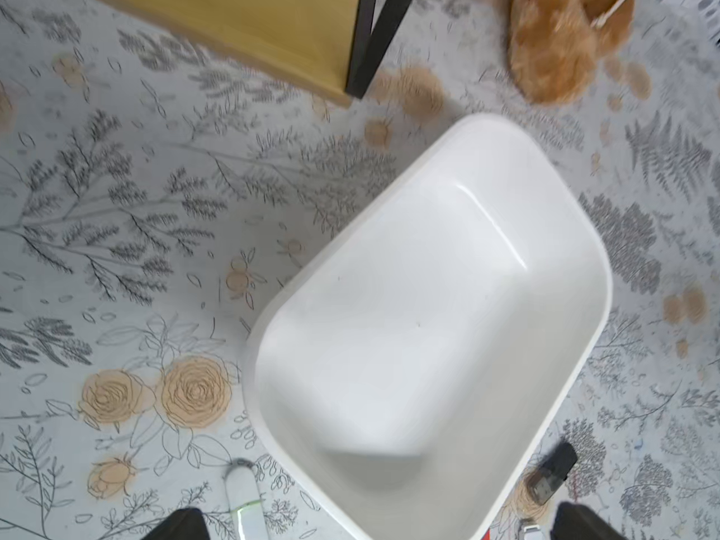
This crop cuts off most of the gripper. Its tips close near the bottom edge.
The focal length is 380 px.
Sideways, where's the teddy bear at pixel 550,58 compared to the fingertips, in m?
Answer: 0.150 m right.
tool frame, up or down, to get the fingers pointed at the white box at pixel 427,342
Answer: Down.
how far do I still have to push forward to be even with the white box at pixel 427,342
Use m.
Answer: Around 0.176 m.
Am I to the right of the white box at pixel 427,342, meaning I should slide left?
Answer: No.
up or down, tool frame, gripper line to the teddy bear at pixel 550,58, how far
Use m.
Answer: 0.118 m up.
